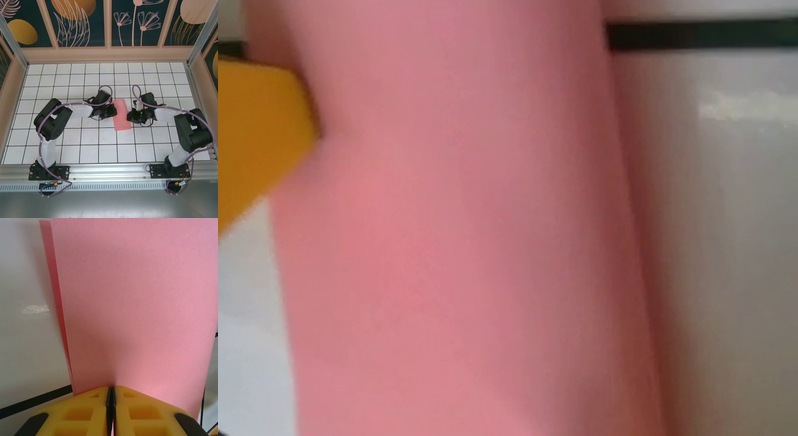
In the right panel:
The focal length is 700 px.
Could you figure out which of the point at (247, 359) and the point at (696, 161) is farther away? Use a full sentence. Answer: Of the point at (247, 359) and the point at (696, 161), the camera is farther from the point at (247, 359).
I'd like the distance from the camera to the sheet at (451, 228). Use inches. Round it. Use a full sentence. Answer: Relative to the camera, the sheet at (451, 228) sits at a depth of 4 inches.
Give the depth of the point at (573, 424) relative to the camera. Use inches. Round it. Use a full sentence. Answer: The point at (573, 424) appears at a camera distance of 4 inches.
